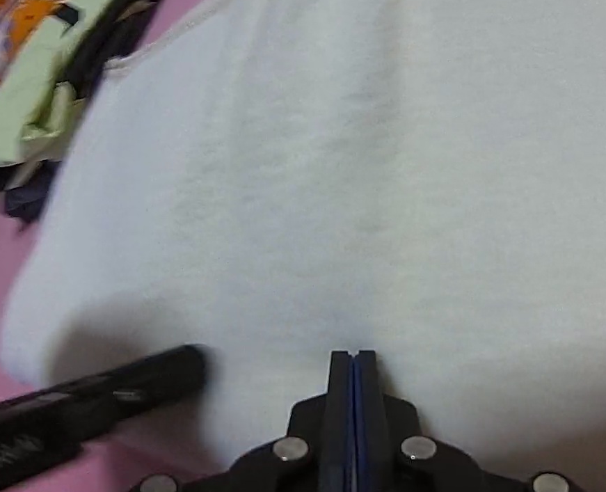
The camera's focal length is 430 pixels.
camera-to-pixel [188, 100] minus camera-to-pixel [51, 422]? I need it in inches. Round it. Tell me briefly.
Something like 5 inches.

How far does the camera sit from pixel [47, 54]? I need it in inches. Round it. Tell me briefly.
Roughly 15 inches from the viewpoint.

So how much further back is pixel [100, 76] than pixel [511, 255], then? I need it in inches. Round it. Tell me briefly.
I'd say 11 inches.

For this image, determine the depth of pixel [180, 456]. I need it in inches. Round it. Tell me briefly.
Roughly 6 inches.

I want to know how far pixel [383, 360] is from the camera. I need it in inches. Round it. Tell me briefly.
The depth is 5 inches.

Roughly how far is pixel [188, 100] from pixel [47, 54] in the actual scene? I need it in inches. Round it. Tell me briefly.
That's roughly 12 inches.

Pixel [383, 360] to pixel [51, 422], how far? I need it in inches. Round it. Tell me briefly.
Roughly 4 inches.

